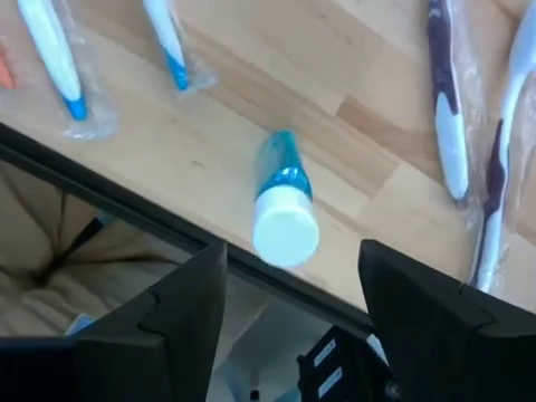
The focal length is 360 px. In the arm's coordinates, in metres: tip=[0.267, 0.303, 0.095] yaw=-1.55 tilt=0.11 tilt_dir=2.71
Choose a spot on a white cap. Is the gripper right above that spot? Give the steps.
White cap: pixel (286, 230)
Going straight down, the gripper lands at: (300, 245)
Gap right in the picture ≈ -0.004 m
Gap up in the picture ≈ 0.005 m
Picture right, in the arm's axes = (cos(yaw), sin(yaw)) = (cos(-1.55), sin(-1.55)) = (0.021, -1.000)
Picture up, in the arm's axes = (-sin(yaw), cos(yaw)) = (1.000, 0.021)
Move = gap right * picture right + gap up * picture up = -0.004 * (0.021, -1.000) + 0.005 * (1.000, 0.021) = (0.005, 0.004) m
Goal = tip + move = (0.267, 0.303) + (0.005, 0.004) = (0.272, 0.307) m
Distance to move = sqrt(0.005^2 + 0.004^2) = 0.006 m
Lined up (within 0.02 m)? 0.006 < 0.02, so yes
